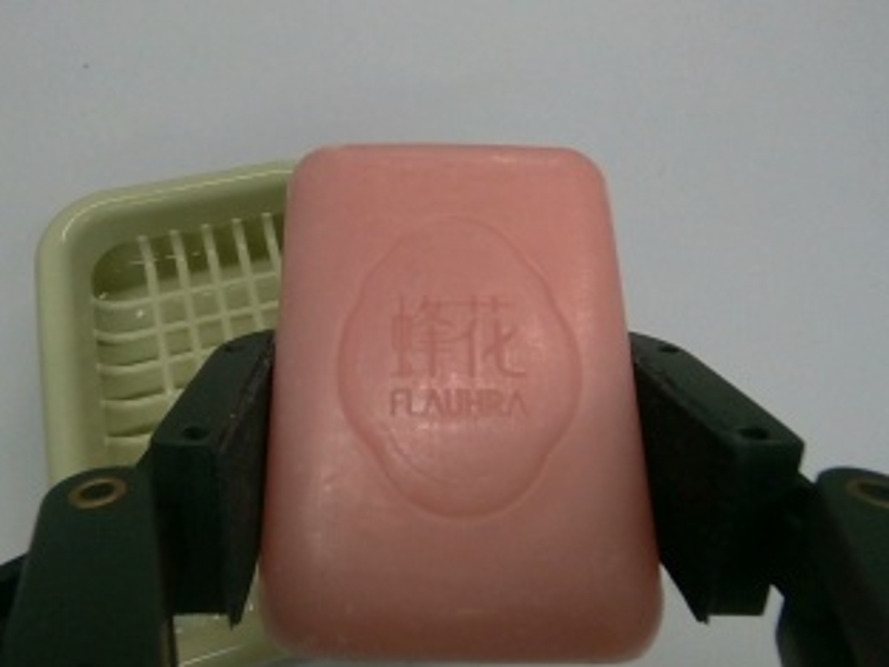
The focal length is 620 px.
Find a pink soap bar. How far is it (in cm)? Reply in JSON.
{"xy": [458, 540], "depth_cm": 7.6}
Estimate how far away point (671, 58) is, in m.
0.247
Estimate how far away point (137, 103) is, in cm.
21.6
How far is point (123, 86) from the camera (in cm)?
21.9
